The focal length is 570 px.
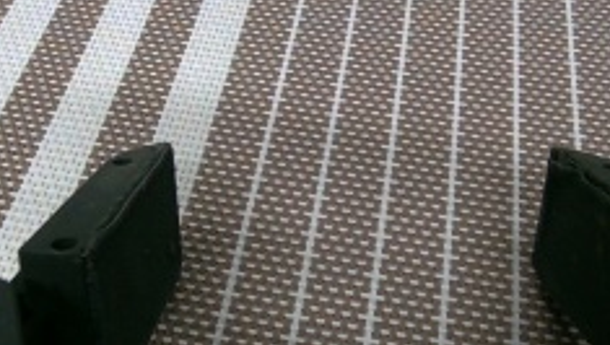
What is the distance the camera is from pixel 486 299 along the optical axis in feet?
0.33

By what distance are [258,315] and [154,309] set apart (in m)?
0.02

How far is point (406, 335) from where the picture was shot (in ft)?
0.32

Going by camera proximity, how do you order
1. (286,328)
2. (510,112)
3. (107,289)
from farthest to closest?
1. (510,112)
2. (286,328)
3. (107,289)

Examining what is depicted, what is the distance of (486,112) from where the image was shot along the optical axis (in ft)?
0.39

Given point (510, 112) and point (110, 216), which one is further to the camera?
point (510, 112)

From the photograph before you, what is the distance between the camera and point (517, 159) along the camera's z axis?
0.12 meters

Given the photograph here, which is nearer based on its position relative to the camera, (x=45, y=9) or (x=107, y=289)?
(x=107, y=289)

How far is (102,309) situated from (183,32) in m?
0.08

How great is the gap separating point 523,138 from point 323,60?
46mm

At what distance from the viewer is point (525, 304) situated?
0.10m

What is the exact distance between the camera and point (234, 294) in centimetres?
10.2

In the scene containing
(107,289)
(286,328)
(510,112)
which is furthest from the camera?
(510,112)

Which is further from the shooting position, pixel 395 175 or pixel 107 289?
pixel 395 175

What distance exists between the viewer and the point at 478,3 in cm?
13.5

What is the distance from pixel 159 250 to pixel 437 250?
0.05 meters

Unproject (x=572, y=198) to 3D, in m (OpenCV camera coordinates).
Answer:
(0.039, 0.004, 0.082)

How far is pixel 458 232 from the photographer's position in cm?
10.7

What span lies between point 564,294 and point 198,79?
84 mm

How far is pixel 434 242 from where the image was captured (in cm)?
10.6

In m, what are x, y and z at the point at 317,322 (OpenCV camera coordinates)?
(0.002, 0.026, 0.099)

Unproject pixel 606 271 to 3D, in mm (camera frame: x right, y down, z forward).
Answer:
(40, 13, 74)
